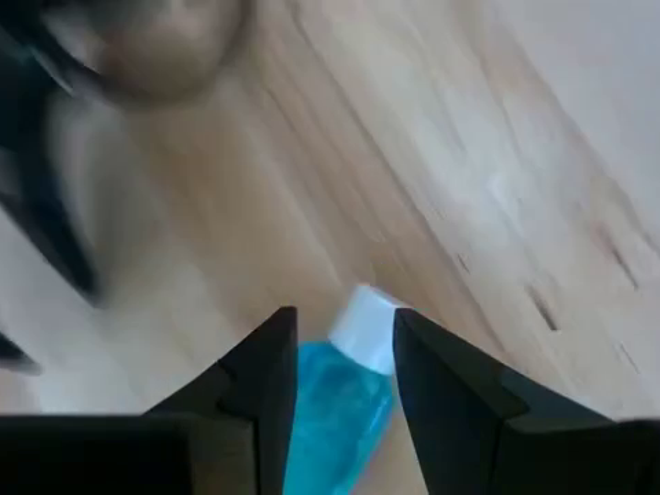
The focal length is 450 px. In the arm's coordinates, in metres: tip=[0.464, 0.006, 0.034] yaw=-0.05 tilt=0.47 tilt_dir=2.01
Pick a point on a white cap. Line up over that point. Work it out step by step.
White cap: pixel (360, 336)
Where the gripper would land: (360, 313)
Gap right in the image ≈ 0.000 m
Gap up in the image ≈ -0.006 m
Image right, in the arm's axes = (cos(yaw), sin(yaw)) = (cos(-0.05), sin(-0.05)) = (0.999, -0.050)
Image up, in the arm's axes = (-sin(yaw), cos(yaw)) = (0.050, 0.999)
Move = gap right × image right + gap up × image up = 0.000 × (0.999, -0.050) + (-0.006) × (0.050, 0.999) = (0.000, -0.006) m
New position = tip + move = (0.464, 0.006) + (0.000, -0.006) = (0.464, 0.000) m
Length of the move = √(0.000² + (-0.006)²) = 0.006 m
Lined up already (within 0.02 m)? 0.006 < 0.02, so yes
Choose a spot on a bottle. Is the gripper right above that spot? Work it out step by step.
Bottle: pixel (348, 363)
Where the gripper would land: (360, 313)
Gap right in the image ≈ -0.003 m
Gap up in the image ≈ -0.015 m
Image right, in the arm's axes = (cos(yaw), sin(yaw)) = (cos(-0.05), sin(-0.05)) = (0.999, -0.050)
Image up, in the arm's axes = (-sin(yaw), cos(yaw)) = (0.050, 0.999)
Move = gap right × image right + gap up × image up = -0.003 × (0.999, -0.050) + (-0.015) × (0.050, 0.999) = (-0.004, -0.015) m
New position = tip + move = (0.464, 0.006) + (-0.004, -0.015) = (0.460, -0.009) m
Length of the move = √((-0.004)² + (-0.015)²) = 0.016 m
Lined up (within 0.02 m)? 0.016 < 0.02, so yes
